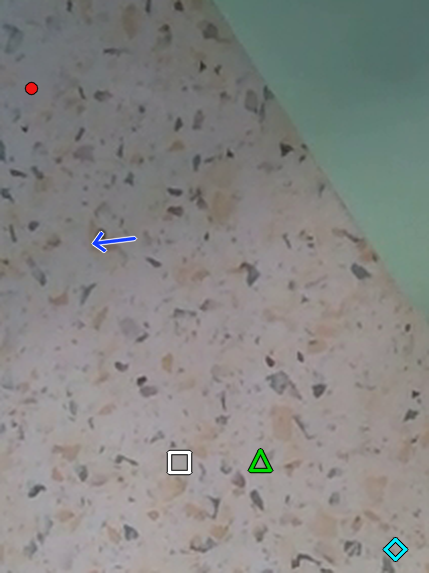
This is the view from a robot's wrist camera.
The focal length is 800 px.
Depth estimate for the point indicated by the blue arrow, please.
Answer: 13.3cm
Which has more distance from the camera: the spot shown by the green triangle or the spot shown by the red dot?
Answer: the spot shown by the red dot
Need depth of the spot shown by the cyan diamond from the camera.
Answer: 11.2cm
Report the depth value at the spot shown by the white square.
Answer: 12.3cm
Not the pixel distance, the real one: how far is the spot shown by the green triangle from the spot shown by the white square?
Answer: 1.3cm
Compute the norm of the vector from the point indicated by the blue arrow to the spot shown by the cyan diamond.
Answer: 6.8cm
